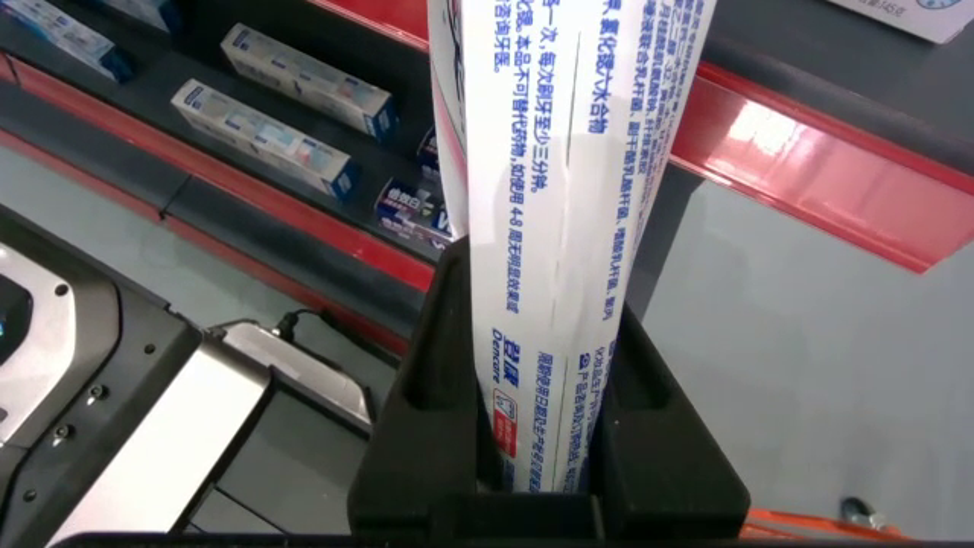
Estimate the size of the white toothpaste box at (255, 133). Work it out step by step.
Physical size: about 24.1 cm
Endpoints: (176, 95), (354, 182)
Size in pixels = sqrt((354 - 176)^2 + (182 - 95)^2) = 198 px
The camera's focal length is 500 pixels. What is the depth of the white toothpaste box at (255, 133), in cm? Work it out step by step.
Distance from the camera = focal length * physical size / size in pixels = 500 * 24.1 / 198 = 60.9 cm
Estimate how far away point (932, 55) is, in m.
0.183
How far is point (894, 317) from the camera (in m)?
1.102
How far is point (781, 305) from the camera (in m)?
1.108
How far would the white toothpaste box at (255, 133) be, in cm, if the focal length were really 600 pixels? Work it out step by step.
Distance from the camera = focal length * physical size / size in pixels = 600 * 24.1 / 198 = 73.0 cm
